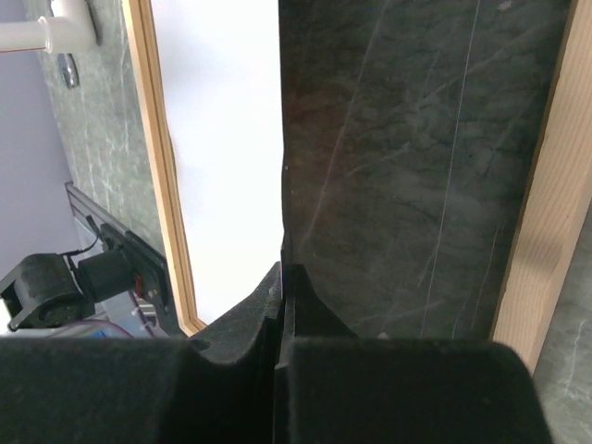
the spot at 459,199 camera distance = 17.7 centimetres
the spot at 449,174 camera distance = 17.7 centimetres
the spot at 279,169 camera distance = 25.9 centimetres
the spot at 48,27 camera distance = 38.9 centimetres
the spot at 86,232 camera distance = 73.4 centimetres
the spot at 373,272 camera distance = 23.2 centimetres
